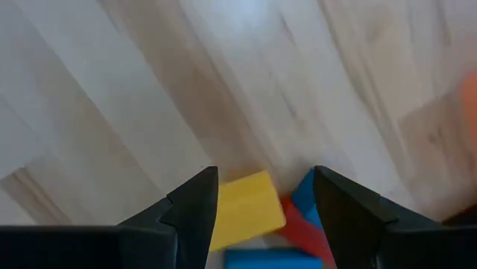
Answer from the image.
does the gripper's pointing line pass within 3 cm of the yellow block at x=250, y=216
(A) No (B) Yes
-> (A) No
does the gripper's pointing line pass within 5 cm of the blue block at x=262, y=255
(A) No (B) Yes
-> (A) No
does the gripper's pointing line pass within 4.7 cm of the red block at x=307, y=236
(A) Yes (B) No
-> (B) No
